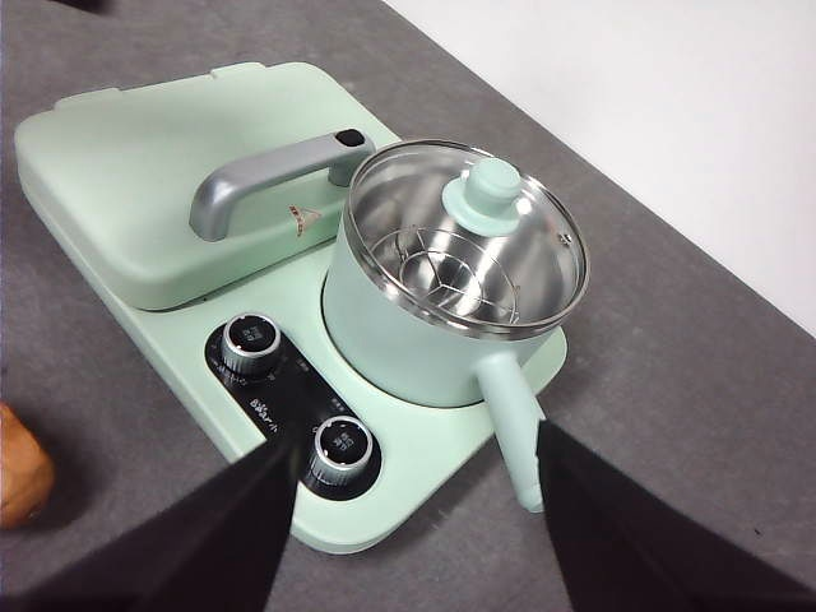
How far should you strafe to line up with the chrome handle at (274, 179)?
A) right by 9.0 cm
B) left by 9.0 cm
B) left by 9.0 cm
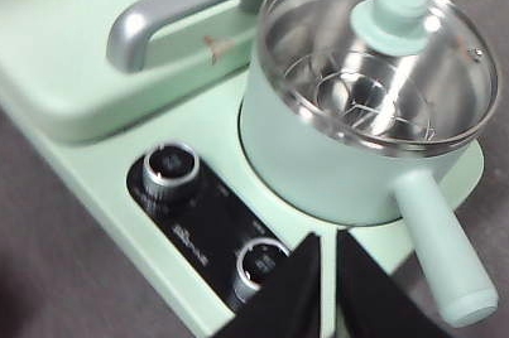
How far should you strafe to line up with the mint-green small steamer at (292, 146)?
left by 2.0 cm
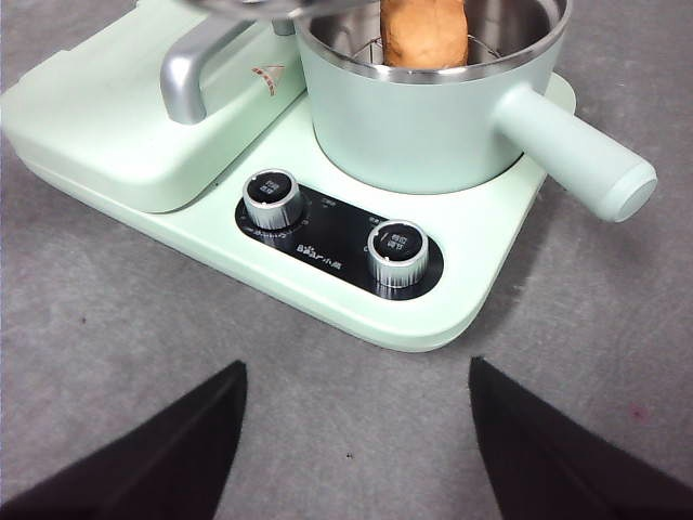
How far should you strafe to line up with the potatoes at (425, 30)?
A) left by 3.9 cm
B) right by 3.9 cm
B) right by 3.9 cm
